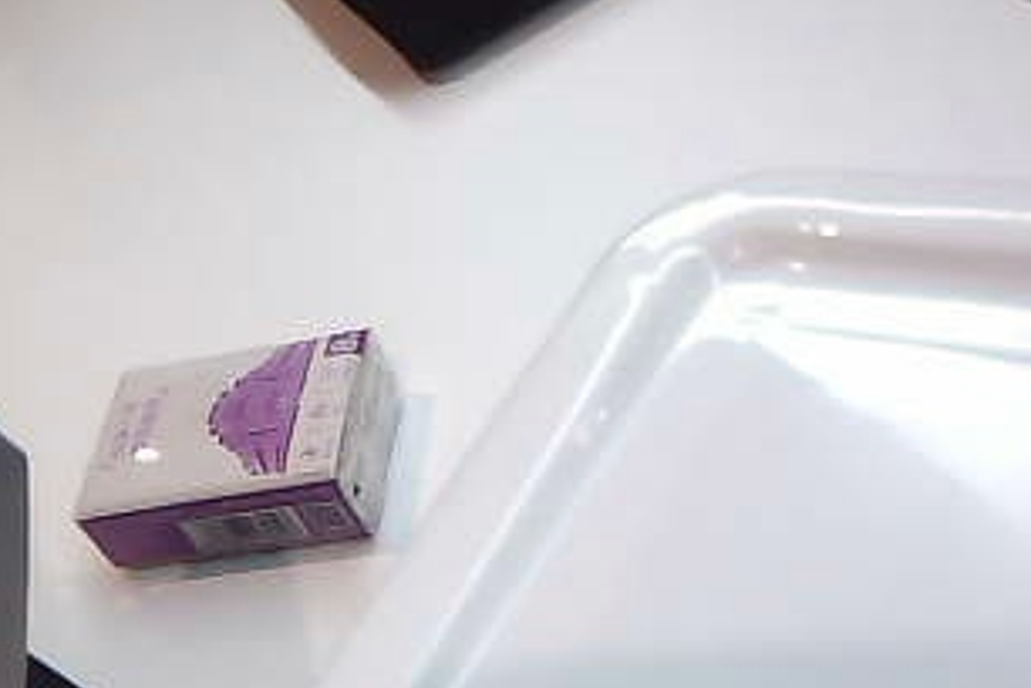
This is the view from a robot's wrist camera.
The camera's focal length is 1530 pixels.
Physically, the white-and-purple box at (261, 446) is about 0.081 meters in length.
